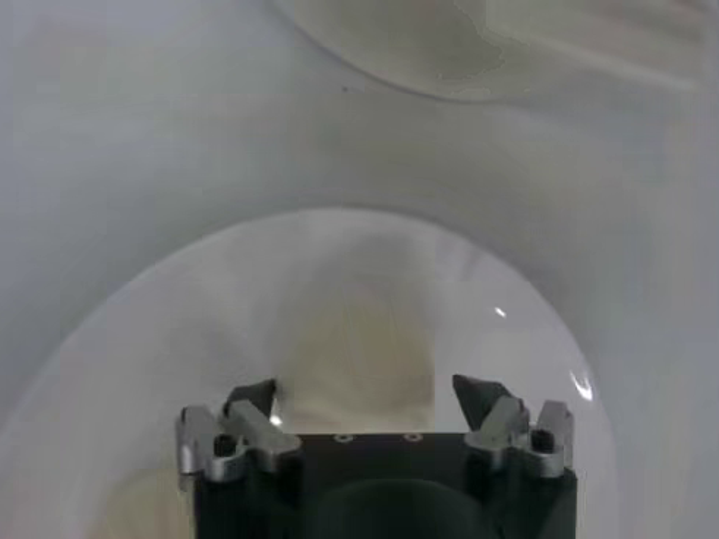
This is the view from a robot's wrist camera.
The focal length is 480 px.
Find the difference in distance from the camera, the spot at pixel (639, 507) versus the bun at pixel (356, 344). Depth difference is 6.9 cm.
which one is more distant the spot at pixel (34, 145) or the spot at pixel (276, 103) I'd go with the spot at pixel (276, 103).
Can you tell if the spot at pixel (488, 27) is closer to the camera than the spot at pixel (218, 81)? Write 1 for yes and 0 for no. 0
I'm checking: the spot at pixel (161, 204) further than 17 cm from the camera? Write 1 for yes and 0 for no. 1
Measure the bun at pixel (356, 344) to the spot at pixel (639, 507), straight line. I'd say 22.4 cm.
